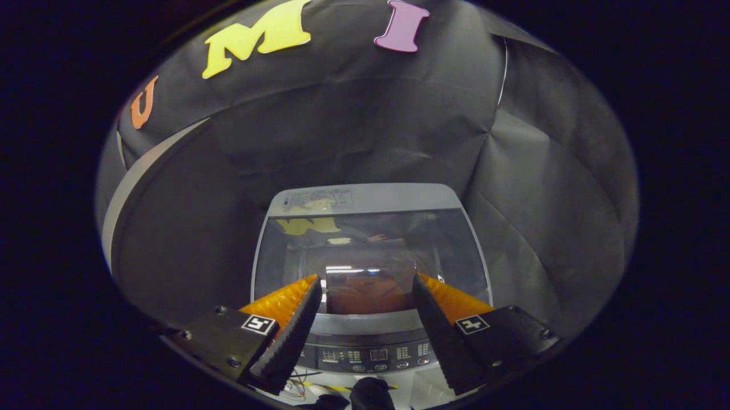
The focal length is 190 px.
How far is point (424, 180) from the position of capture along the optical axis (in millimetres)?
705

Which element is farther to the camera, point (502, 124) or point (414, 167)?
point (414, 167)

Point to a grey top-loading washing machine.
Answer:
[365, 198]

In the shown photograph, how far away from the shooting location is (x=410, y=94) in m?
0.456

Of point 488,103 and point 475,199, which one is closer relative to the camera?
point 488,103

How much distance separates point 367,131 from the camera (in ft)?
1.847

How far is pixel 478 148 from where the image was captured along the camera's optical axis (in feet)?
1.784

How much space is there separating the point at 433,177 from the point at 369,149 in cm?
27.5

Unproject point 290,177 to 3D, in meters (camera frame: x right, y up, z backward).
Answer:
(-0.307, 0.154, -0.655)

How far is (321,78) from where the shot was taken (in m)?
0.369

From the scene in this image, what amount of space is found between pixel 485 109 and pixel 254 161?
0.812 meters

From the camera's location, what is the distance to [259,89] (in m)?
0.331

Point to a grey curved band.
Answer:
(134, 173)

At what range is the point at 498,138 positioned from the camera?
46.2 cm

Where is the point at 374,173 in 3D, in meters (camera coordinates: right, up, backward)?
(0.015, 0.177, -0.722)

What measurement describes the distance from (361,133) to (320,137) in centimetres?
13.7

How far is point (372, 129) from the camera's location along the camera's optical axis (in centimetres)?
55.9

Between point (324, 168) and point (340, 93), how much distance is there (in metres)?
0.323
